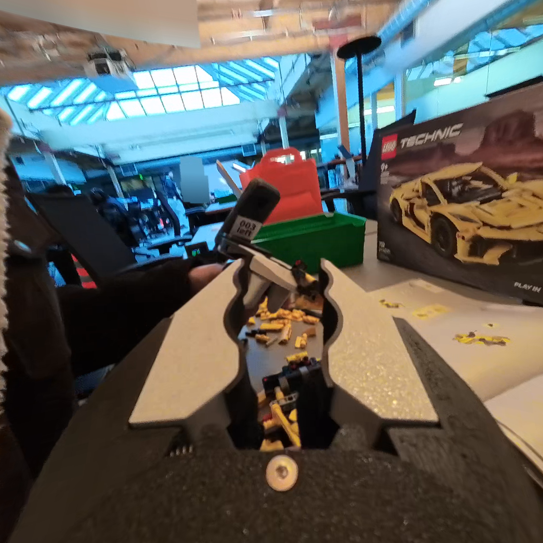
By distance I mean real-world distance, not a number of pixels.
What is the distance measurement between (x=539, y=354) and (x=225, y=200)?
11.703 feet

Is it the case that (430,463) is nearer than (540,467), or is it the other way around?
(430,463)

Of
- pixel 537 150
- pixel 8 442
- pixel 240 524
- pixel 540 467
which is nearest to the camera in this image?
pixel 240 524

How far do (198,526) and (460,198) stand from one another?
501 millimetres

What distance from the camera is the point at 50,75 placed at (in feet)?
13.818

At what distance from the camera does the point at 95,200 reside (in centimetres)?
417.8

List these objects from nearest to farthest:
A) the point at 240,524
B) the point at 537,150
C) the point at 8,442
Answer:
the point at 240,524 → the point at 8,442 → the point at 537,150

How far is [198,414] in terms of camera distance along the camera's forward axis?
0.205ft

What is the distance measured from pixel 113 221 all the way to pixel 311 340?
436.9 centimetres

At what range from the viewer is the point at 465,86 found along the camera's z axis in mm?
4124

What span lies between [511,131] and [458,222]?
129 mm

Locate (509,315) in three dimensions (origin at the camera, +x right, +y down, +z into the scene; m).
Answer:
(0.272, 0.051, 0.284)

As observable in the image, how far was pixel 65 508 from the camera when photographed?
0.048 meters

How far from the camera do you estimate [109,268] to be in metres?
1.148

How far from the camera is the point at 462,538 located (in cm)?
3.7

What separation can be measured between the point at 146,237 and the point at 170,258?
438.4 centimetres

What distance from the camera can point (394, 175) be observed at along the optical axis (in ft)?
1.719

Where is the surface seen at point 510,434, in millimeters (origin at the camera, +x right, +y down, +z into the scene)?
(157, 107, 157)

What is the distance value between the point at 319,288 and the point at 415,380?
6.5 cm

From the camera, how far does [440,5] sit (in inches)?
162.29

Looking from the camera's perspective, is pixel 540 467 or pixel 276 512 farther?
pixel 540 467

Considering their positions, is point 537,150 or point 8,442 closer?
point 8,442

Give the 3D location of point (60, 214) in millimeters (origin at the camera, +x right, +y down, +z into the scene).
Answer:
(-781, -206, 1061)
